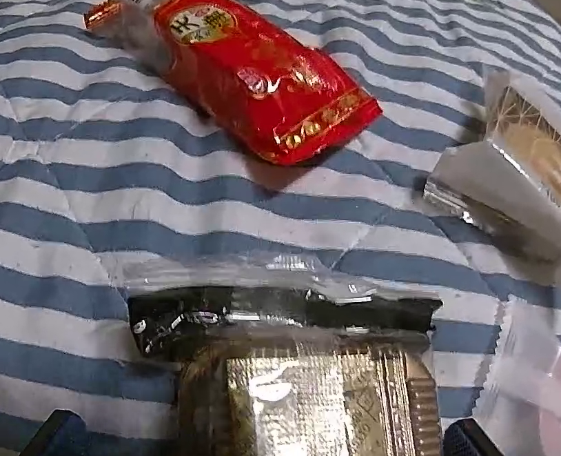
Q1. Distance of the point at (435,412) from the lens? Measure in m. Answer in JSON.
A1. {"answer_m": 0.090}

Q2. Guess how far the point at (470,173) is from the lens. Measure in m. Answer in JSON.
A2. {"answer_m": 0.133}

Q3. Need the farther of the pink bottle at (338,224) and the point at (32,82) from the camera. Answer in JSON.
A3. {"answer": null}

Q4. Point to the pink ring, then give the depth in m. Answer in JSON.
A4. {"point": null, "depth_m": null}

